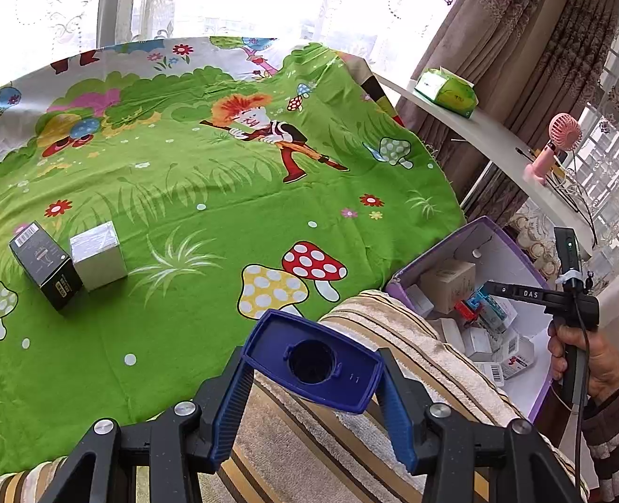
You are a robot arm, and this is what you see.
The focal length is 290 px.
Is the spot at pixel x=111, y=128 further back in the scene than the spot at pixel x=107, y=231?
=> yes
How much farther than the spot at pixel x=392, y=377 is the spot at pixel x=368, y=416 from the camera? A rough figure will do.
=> approximately 4 centimetres
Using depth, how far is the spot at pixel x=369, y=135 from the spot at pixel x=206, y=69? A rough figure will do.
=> approximately 35 centimetres
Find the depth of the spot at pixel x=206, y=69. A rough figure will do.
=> approximately 48 centimetres
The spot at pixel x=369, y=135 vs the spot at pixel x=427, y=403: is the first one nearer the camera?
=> no
